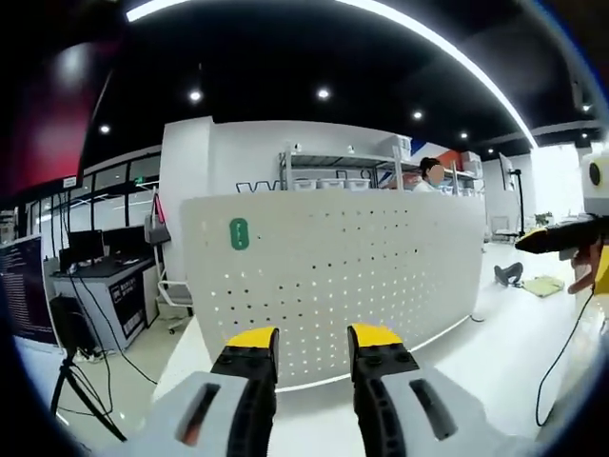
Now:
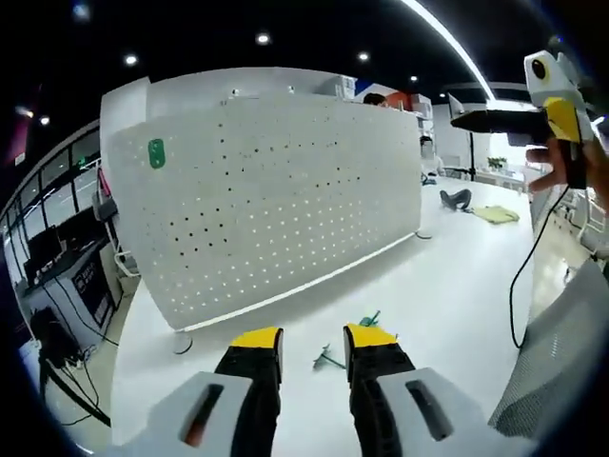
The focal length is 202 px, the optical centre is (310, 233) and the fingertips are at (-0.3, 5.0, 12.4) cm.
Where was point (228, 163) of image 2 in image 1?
[305, 245]
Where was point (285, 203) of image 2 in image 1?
[352, 285]
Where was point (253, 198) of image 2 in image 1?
[320, 279]
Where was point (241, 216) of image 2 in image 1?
[307, 297]
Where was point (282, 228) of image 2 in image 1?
[344, 309]
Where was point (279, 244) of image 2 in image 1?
[338, 325]
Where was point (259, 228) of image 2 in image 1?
[322, 309]
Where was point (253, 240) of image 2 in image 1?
[314, 319]
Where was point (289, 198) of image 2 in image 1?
[358, 283]
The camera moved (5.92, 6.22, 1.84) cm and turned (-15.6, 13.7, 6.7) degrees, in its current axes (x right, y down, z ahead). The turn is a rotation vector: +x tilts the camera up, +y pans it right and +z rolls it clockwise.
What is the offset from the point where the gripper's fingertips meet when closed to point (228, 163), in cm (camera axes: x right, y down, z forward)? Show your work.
Same point in image 1: (305, 245)
Lens distortion: too large to triangulate
Depth: about 27.4 cm
Right of the camera: about -12.3 cm
Down from the camera: about -10.5 cm
From the fingertips = (right, down, depth) - fingertips = (-12.3, -10.5, 27.4) - (-0.3, 5.0, 12.4) = (-12.0, -15.5, 15.0) cm
Between the fingers? no
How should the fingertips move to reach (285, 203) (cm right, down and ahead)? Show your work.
Same point in image 1: (352, 285)
Lens distortion: too large to triangulate
Depth: about 34.0 cm
Right of the camera = (x - centre x) * depth / focal length = (285 - 310) * 34.0 / 202 = -4.2 cm
Down from the camera = (y - centre y) * depth / focal length = (203 - 233) * 34.0 / 202 = -5.0 cm
From the fingertips = (right, down, depth) - fingertips = (-4.2, -5.0, 34.0) - (-0.3, 5.0, 12.4) = (-3.9, -10.0, 21.6) cm
Between the fingers? no
